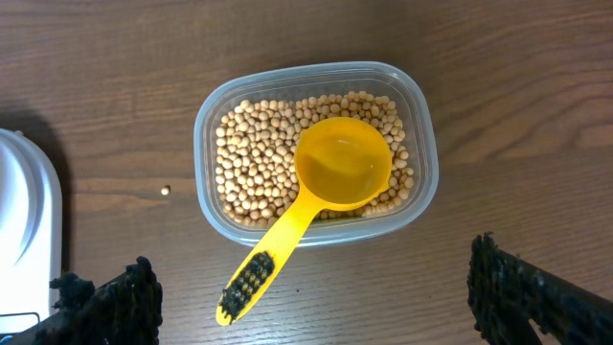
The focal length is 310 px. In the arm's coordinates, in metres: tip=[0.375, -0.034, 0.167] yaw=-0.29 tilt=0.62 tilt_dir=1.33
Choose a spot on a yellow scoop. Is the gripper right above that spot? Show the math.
Yellow scoop: pixel (343, 158)
Spot straight below the gripper: (311, 251)
Gap right in the image ≈ 0.024 m
Gap up in the image ≈ 0.068 m
Image right, in the arm's axes = (cos(yaw), sin(yaw)) = (cos(-0.29), sin(-0.29)) = (0.958, -0.286)
Image up, in the arm's axes = (-sin(yaw), cos(yaw)) = (0.286, 0.958)
Move = gap right × image right + gap up × image up = 0.024 × (0.958, -0.286) + 0.068 × (0.286, 0.958) = (0.042, 0.058) m
Goal = tip + move = (0.375, -0.034) + (0.042, 0.058) = (0.417, 0.024) m
Distance to move = √(0.042² + 0.058²) = 0.072 m
Lined up (within 0.02 m)? 0.072 ≥ 0.02, so no
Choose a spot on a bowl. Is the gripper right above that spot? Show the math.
Bowl: pixel (297, 82)
Spot straight below the gripper: (311, 251)
Gap right in the image ≈ -0.010 m
Gap up in the image ≈ 0.120 m
Image right, in the arm's axes = (cos(yaw), sin(yaw)) = (cos(-0.29), sin(-0.29)) = (0.958, -0.286)
Image up, in the arm's axes = (-sin(yaw), cos(yaw)) = (0.286, 0.958)
Move = gap right × image right + gap up × image up = -0.010 × (0.958, -0.286) + 0.120 × (0.286, 0.958) = (0.025, 0.118) m
Goal = tip + move = (0.375, -0.034) + (0.025, 0.118) = (0.400, 0.084) m
Distance to move = √(0.025² + 0.118²) = 0.121 m
Lined up (within 0.02 m)? 0.121 ≥ 0.02, so no
